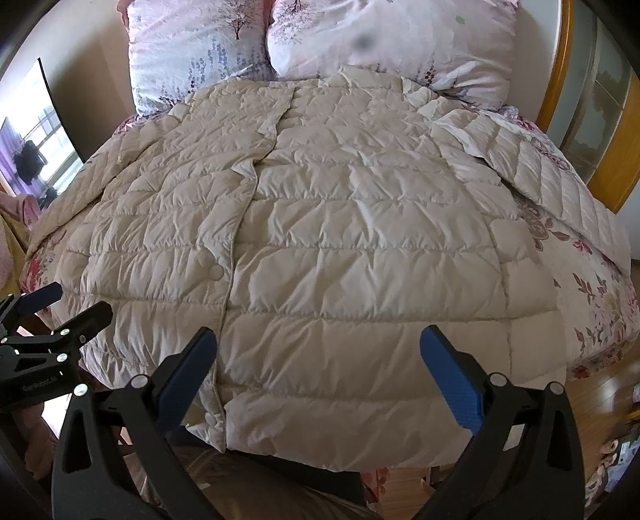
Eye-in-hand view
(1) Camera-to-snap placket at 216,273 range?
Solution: 0.15 metres.
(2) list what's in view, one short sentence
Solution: A beige quilted garment on a floral-patterned bed, two pillows, and black gripper parts with blue pads.
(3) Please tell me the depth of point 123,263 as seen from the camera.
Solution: 0.16 metres.
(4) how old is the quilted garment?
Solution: Can't tell from the photo.
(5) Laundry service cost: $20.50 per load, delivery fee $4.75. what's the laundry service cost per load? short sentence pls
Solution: The laundry service costs $20.50 per load.
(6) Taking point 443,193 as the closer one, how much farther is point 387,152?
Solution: 0.04 metres.
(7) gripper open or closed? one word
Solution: Open
